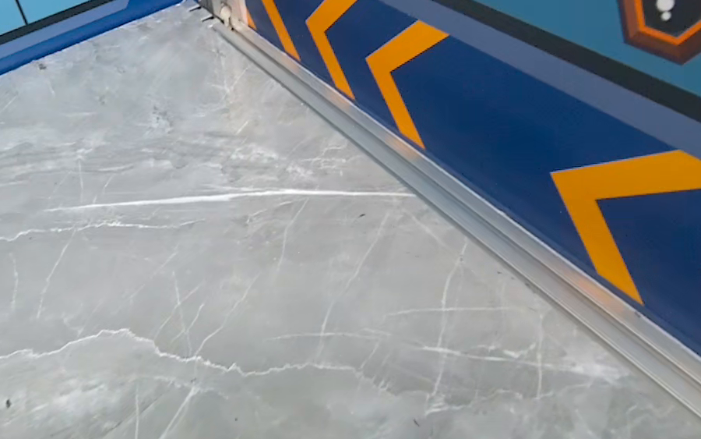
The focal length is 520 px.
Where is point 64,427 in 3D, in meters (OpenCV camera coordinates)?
(-0.131, 0.090, 0.221)

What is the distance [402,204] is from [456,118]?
9.3 centimetres

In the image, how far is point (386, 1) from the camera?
38.0 centimetres

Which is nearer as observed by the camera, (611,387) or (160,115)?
(611,387)

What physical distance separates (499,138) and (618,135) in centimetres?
7.3

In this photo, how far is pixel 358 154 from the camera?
346 millimetres

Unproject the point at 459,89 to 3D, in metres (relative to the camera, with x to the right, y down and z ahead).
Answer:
(0.066, -0.080, 0.362)

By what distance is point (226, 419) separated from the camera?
0.23 metres

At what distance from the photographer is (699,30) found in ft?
0.81

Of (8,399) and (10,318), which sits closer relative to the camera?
(8,399)

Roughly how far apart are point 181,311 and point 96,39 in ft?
1.04

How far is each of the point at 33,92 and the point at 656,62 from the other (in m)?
0.42

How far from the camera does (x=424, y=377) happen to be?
0.812 feet

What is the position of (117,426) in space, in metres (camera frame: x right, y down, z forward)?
(-0.106, 0.088, 0.223)

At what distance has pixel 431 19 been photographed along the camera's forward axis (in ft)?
1.16

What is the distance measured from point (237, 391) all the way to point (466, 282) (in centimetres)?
12.4

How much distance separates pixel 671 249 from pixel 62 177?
1.173 ft

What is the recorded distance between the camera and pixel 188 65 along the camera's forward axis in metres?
0.42

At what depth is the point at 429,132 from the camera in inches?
16.01

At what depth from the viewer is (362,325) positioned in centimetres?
26.4

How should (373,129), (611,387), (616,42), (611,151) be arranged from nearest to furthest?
(611,387)
(616,42)
(611,151)
(373,129)

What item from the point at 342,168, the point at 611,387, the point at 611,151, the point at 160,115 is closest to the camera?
the point at 611,387

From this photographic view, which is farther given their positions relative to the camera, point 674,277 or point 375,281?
point 674,277
